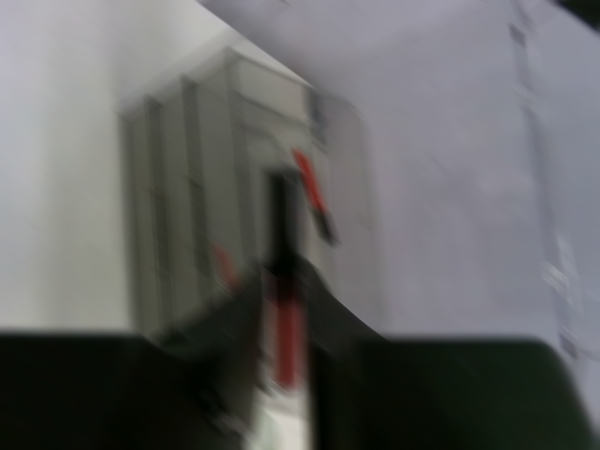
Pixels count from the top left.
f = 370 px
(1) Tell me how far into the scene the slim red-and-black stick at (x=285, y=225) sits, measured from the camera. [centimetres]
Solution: ~12.6 cm
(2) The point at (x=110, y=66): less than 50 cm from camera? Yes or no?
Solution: yes
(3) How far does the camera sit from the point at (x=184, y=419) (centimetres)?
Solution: ~5.1 cm
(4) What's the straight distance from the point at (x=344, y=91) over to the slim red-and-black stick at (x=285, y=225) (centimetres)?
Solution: ~55.1 cm
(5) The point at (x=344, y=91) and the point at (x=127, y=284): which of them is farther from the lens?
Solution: the point at (x=344, y=91)
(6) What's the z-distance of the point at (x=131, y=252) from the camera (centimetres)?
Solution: ~34.6 cm
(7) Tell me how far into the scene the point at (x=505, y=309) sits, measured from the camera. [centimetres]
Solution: ~42.0 cm
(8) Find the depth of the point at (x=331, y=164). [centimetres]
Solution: ~41.3 cm
